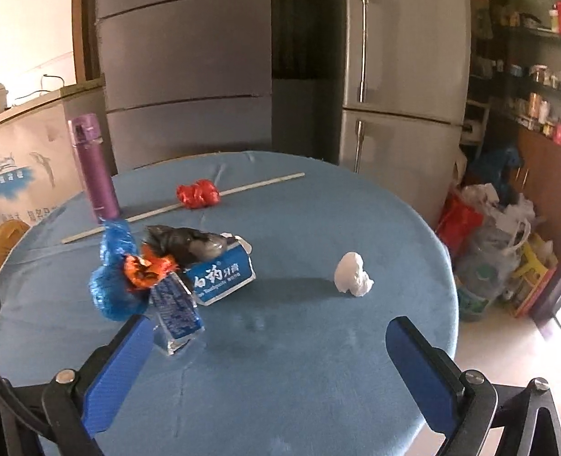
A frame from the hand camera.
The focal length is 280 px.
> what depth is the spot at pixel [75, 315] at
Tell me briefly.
It's 0.322m away.
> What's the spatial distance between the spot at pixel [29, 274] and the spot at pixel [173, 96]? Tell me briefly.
They're about 0.670m apart.
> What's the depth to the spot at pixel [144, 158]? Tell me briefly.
0.896m, roughly.
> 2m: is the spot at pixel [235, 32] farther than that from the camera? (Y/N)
N
